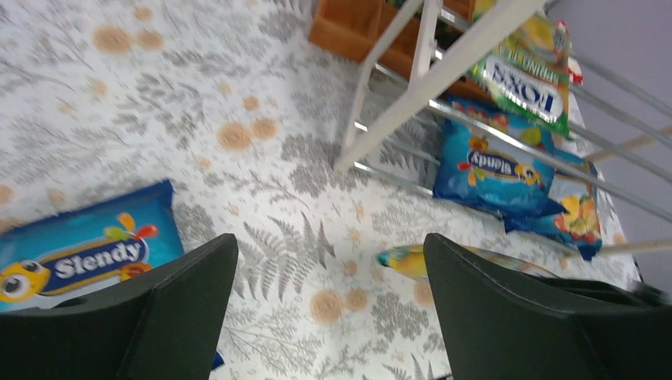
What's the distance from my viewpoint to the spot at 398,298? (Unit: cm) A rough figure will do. 45cm
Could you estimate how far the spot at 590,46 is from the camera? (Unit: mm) 773mm
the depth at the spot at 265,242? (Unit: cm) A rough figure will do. 40cm
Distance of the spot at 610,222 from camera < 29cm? no
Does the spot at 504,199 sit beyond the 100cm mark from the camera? no
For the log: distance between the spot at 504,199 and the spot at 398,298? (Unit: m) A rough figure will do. 0.20m
